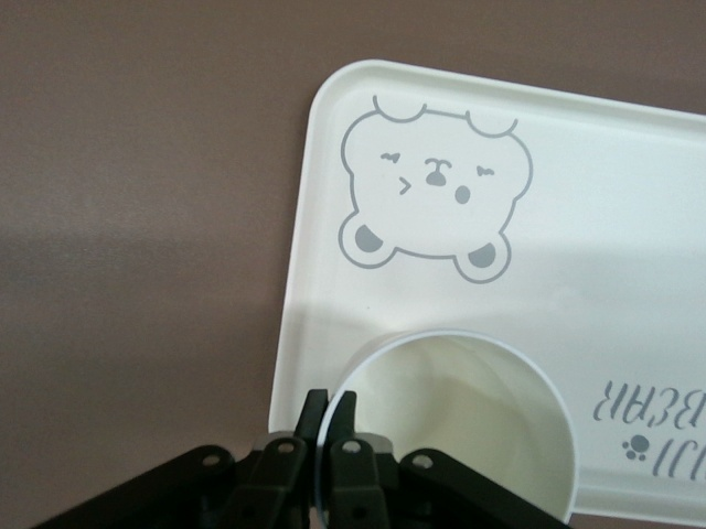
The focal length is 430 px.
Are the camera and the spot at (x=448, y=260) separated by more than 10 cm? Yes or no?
yes
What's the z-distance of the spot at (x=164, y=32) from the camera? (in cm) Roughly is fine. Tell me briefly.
Its depth is about 22 cm.
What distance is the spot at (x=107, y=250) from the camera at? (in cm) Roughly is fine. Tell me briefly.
Close to 22 cm.
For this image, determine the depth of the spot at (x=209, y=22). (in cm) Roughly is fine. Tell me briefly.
It's 22 cm away.
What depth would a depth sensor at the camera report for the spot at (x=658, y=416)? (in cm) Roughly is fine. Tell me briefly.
Maybe 24 cm.
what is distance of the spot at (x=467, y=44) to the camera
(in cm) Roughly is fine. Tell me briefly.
23 cm from the camera.
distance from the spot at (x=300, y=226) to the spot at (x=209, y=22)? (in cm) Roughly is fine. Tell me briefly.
That's roughly 12 cm.
